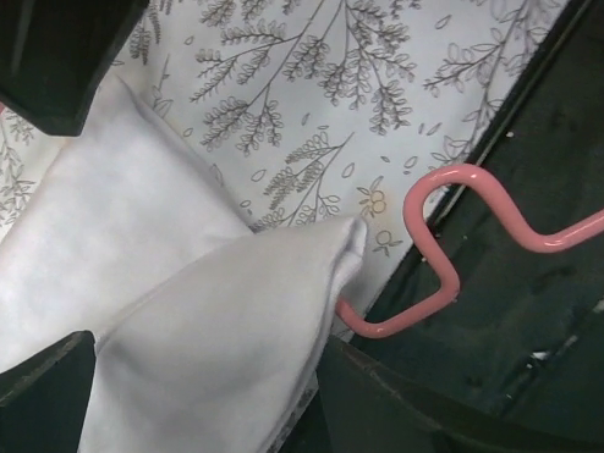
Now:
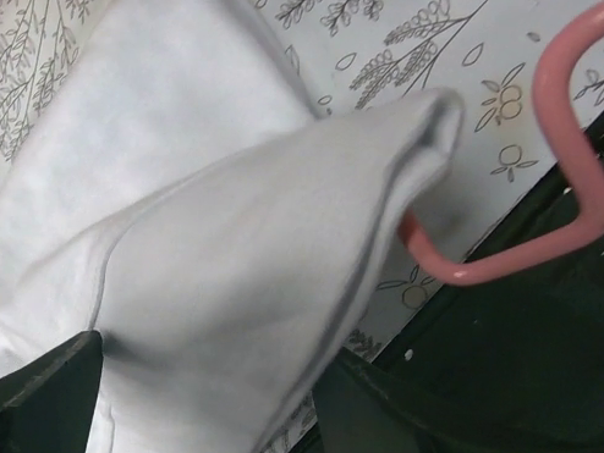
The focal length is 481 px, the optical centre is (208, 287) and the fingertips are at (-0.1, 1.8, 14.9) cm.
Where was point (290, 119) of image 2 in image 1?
[226, 225]
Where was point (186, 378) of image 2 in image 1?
[170, 445]
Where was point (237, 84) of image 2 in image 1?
[181, 202]
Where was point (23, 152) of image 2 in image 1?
out of view
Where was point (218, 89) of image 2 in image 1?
[166, 207]
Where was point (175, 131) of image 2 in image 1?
[133, 242]
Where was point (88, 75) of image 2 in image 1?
[53, 201]
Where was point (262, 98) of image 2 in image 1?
[202, 211]
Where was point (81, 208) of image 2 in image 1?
[52, 313]
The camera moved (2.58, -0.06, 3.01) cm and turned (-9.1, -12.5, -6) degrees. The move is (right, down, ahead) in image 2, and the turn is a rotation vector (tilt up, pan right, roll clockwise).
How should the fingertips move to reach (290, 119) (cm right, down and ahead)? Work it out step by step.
In image 1: (226, 225)
Lens distortion: small
Without the rotation = (226, 225) rotated by (9.1, 12.5, 6) degrees = (347, 149)
Shift in x = 347 − 290 = 57 px
Pixels from centre = 347 − 208 = 139 px
Depth = (focal length × move right − pixels from centre × move ahead) ÷ shift = (481 × 2.58 − 139 × 3.01) ÷ 57 = (1240.98 − 418.39) ÷ 57 = 822.59 ÷ 57 = 14.4 cm
Right of the camera = (x − centre x) × depth ÷ focal length = (290 − 208) × 14.4 ÷ 481 = 2.5 cm
Down from the camera = (y − centre y) × depth ÷ focal length = (119 − 287) × 14.4 ÷ 481 = -5.0 cm
Offset = (right, down, depth) − fingertips = (2.5, -5.0, 14.4) − (-0.1, 1.8, 14.9) = (2.6, -6.8, -0.5) cm
If I closed now, would that point be between the fingertips? no
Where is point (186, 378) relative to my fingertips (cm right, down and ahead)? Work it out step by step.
In image 1: (170, 445)
Lens distortion: small
Without the rotation = (170, 445) rotated by (9.1, 12.5, 6) degrees = (263, 365)
Shift in x = 263 − 186 = 77 px
Pixels from centre = 263 − 208 = 55 px
Depth = (focal length × move right − pixels from centre × move ahead) ÷ shift = (481 × 2.58 − 55 × 3.01) ÷ 77 = (1240.98 − 165.55) ÷ 77 = 1075.43 ÷ 77 = 14.0 cm
Right of the camera = (x − centre x) × depth ÷ focal length = (186 − 208) × 14.0 ÷ 481 = -0.6 cm
Down from the camera = (y − centre y) × depth ÷ focal length = (378 − 287) × 14.0 ÷ 481 = 2.6 cm
Offset = (right, down, depth) − fingertips = (-0.6, 2.6, 14.0) − (-0.1, 1.8, 14.9) = (-0.5, 0.8, -0.9) cm
If I closed now, would that point be between the fingertips? yes
